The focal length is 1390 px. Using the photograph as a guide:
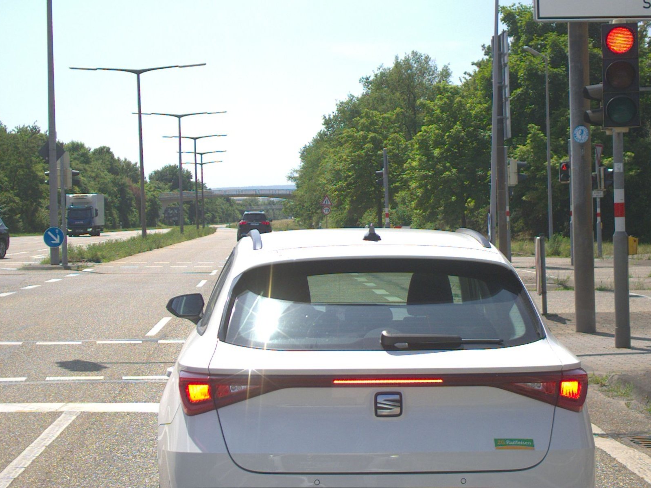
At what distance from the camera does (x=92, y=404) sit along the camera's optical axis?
11.2 m

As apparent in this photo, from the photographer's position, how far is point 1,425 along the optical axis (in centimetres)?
994

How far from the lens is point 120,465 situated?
8489mm

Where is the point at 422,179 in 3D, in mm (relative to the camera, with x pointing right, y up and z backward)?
(5049, 3345, -72792)

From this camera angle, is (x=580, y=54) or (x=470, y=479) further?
(x=580, y=54)

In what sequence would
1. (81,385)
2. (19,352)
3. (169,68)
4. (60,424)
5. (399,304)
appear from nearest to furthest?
(399,304) < (60,424) < (81,385) < (19,352) < (169,68)

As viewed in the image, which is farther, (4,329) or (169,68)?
(169,68)

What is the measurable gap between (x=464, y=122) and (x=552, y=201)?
7.08 m

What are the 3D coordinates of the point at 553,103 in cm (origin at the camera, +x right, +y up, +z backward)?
(1003, 612, -6147)

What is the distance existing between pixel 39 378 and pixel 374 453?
8.60 meters

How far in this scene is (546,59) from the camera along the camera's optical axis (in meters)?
60.8

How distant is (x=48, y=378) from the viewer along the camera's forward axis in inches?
506

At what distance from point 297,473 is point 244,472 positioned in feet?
0.59

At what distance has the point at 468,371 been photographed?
4.85m

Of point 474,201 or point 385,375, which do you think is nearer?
point 385,375

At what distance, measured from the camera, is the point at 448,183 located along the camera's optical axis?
6534 centimetres

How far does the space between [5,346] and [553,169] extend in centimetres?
4597

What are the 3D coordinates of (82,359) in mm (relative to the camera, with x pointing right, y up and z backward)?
(-2552, -1205, -14617)

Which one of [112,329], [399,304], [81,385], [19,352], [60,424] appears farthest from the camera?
[112,329]

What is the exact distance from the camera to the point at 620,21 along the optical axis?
16.9m

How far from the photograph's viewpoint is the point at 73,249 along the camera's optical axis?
45.1 metres

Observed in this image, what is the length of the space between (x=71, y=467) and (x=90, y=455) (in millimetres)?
404

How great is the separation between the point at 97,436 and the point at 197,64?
61449 millimetres
